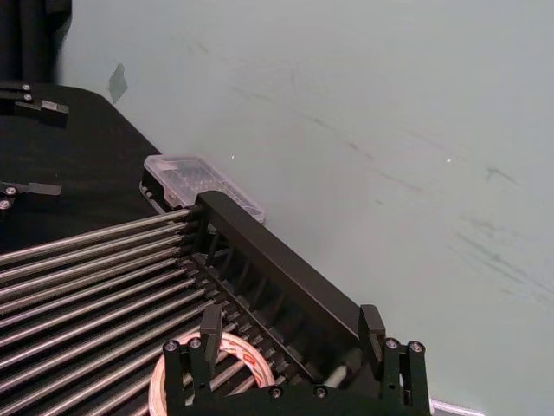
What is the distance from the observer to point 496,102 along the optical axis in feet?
0.87

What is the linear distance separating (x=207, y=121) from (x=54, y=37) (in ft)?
2.20

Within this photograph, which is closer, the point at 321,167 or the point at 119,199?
the point at 321,167

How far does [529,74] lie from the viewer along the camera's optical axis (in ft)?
0.81

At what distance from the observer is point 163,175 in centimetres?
43.1

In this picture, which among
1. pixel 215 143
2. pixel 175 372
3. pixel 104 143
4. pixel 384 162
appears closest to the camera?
pixel 175 372

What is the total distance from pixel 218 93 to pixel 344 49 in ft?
0.67

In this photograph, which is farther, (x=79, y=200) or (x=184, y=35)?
(x=184, y=35)

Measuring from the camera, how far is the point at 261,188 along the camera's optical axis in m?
0.45

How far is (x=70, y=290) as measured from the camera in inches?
11.07

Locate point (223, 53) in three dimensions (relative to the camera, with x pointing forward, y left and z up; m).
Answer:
(0.462, 0.076, 0.218)

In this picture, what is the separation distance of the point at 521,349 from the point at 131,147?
0.57 metres

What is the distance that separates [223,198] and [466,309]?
0.25 meters

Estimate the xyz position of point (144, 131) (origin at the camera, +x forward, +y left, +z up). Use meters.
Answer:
(0.628, 0.248, 0.151)

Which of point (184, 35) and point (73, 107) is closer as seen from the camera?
point (184, 35)

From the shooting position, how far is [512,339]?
279mm

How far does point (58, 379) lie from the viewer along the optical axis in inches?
8.98

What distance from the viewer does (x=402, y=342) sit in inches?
13.59

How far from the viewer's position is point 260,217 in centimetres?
43.0

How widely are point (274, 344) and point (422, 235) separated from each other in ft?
0.56

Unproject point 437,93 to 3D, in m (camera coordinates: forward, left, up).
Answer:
(0.291, -0.136, 0.103)

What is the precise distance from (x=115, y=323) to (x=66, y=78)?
0.83m

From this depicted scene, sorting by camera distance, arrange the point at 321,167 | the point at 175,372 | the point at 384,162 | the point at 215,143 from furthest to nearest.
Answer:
1. the point at 215,143
2. the point at 321,167
3. the point at 384,162
4. the point at 175,372
